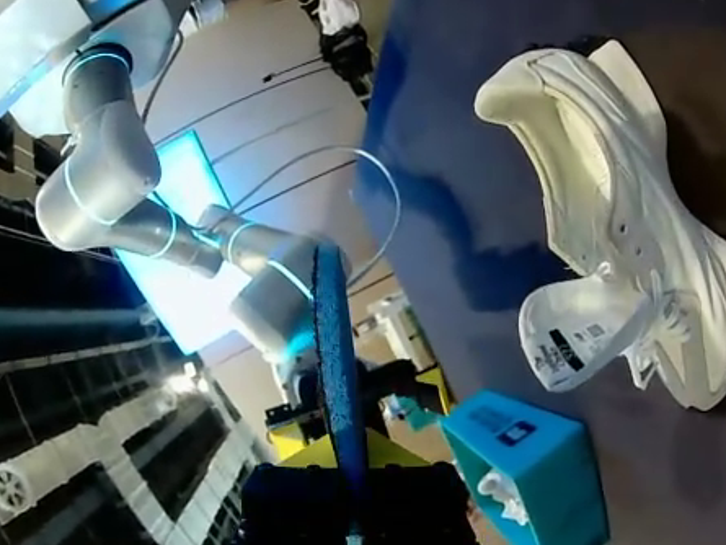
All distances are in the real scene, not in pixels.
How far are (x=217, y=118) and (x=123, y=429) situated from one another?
4.42 metres

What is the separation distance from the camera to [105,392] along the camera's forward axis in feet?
12.41

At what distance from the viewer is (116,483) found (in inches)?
116.87

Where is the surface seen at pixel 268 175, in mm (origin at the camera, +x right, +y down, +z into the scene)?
(-625, -655, 2183)

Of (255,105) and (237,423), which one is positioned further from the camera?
(237,423)

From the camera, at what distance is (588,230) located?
198mm

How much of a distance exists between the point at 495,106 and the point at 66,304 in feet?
19.50

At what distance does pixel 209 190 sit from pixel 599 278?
168.8 cm

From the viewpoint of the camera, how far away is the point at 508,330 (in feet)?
1.75

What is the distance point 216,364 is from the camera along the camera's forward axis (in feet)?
7.03

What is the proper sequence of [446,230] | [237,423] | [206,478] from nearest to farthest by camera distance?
[446,230], [206,478], [237,423]

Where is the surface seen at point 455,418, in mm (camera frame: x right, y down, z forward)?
(201, 308, 670)

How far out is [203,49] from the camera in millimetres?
2017

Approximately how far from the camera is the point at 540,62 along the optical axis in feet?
0.52

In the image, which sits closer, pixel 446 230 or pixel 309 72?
pixel 446 230

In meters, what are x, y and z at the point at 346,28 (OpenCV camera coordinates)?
(-0.097, -1.618, 1.863)

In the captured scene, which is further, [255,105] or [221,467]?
[221,467]

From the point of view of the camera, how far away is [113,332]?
4.62 metres

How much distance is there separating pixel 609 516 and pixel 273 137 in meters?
2.48

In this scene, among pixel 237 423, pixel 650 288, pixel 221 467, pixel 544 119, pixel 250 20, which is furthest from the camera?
pixel 237 423

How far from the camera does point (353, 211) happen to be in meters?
2.29

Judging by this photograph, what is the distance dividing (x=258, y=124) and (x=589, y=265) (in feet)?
7.81

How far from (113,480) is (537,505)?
490.1 centimetres
